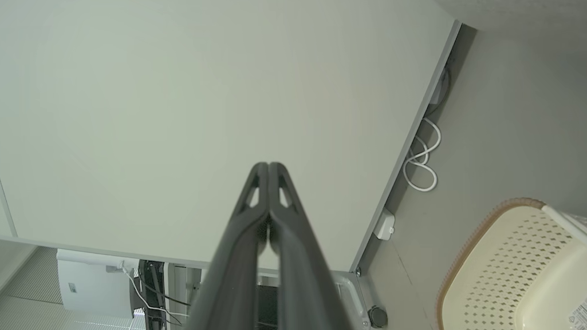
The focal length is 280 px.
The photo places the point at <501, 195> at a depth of 0.585 m.
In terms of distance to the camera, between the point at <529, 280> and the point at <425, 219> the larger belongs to the point at <425, 219>.
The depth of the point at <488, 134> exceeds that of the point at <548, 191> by 0.140 m.
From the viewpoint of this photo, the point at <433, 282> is 0.740 m away.
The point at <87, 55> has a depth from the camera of 0.602 m.
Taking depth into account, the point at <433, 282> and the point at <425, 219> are 0.160 m apart.
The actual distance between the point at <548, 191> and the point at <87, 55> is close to 0.973 m.
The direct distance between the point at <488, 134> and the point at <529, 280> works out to 0.305 m.
